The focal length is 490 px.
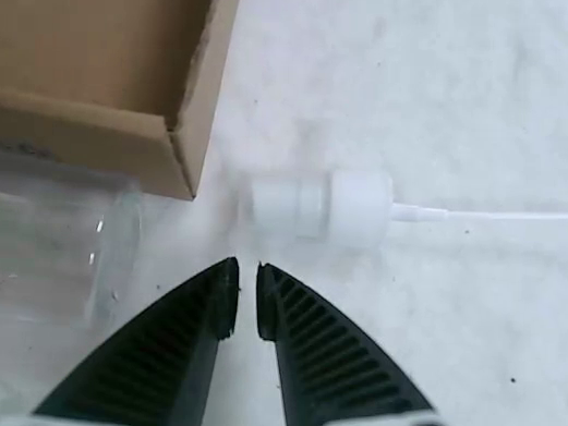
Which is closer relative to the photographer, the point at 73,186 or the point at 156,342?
the point at 156,342

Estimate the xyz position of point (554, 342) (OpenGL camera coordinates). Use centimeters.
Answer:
(8.4, -4.0, -15.4)

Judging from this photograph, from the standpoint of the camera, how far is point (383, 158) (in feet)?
0.545

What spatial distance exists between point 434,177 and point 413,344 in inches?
2.18

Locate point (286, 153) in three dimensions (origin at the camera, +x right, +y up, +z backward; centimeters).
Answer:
(0.1, 2.0, -16.4)

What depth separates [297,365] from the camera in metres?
0.099

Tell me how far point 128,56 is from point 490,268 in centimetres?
13.8

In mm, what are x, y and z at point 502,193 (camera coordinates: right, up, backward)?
(72, 6, -166)

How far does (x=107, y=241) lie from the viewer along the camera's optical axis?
0.149 m

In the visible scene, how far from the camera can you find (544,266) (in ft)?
0.527

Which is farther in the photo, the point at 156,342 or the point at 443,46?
the point at 443,46

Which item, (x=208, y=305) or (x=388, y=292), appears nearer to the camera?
(x=208, y=305)

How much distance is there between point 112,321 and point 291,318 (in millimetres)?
63

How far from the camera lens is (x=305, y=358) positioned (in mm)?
100

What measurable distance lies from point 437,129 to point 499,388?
0.085m

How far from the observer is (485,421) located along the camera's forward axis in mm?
147

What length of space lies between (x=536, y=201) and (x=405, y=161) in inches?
1.78

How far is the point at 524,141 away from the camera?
17.1 centimetres

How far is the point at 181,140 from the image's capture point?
0.384 ft

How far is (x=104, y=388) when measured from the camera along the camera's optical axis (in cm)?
8.9

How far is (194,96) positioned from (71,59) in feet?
0.234
